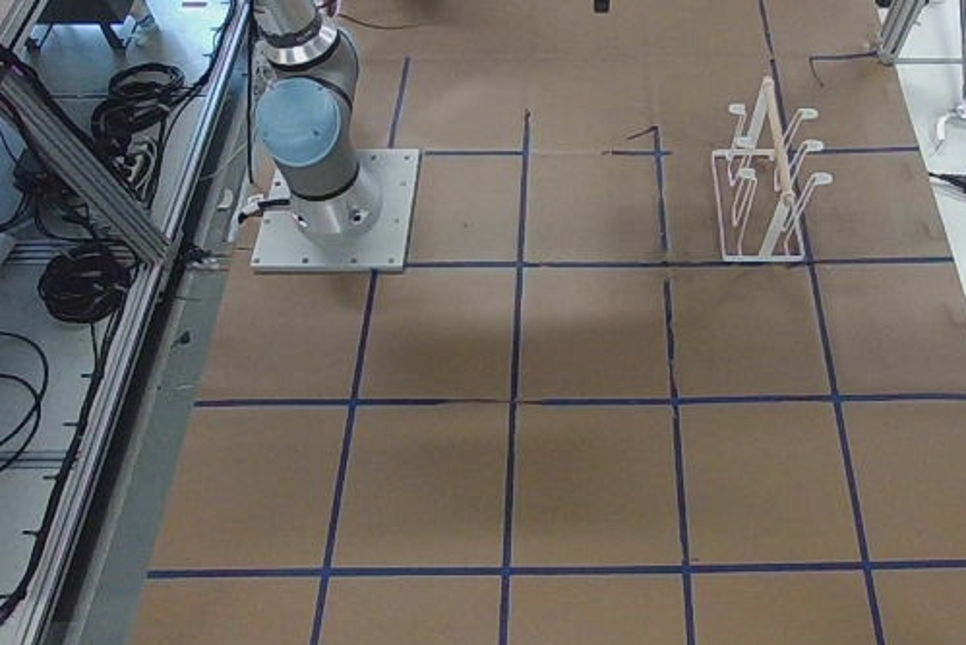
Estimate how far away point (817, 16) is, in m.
1.476
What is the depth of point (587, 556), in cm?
95.4
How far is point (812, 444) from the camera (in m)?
1.028
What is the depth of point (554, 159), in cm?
129.5
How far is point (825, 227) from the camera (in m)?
1.216
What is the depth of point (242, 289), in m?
1.158
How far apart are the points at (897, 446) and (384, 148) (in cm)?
97.9
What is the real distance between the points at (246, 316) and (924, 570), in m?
1.055
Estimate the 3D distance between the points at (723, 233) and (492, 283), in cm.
39.4
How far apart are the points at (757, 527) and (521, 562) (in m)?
0.322
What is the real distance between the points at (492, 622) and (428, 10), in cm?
119.1
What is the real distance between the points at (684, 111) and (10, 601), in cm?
176.0
